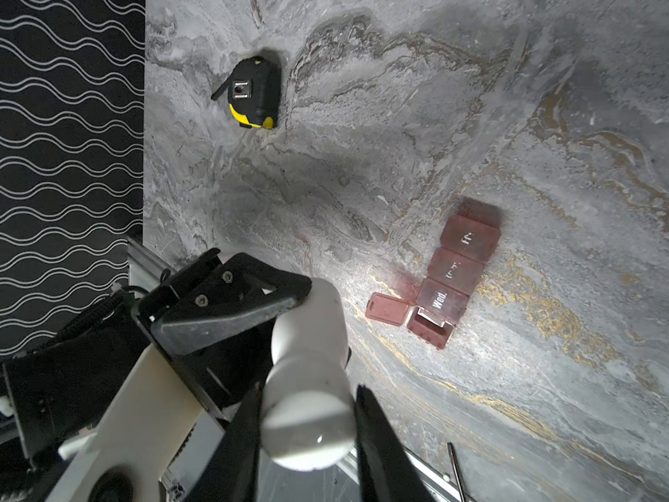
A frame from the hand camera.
Is the black-and-yellow tape measure small enough across to fit a 200 mm opening?
(a) Yes
(b) No
(a)
The black-and-yellow tape measure — depth?
(a) 240 mm
(b) 337 mm
(b)
